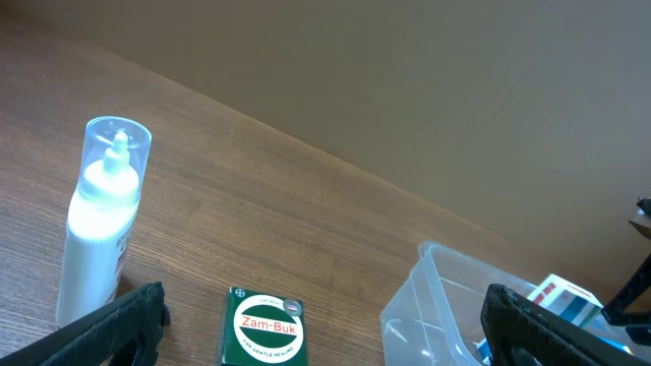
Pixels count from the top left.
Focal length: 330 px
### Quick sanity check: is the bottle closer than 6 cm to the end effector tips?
No

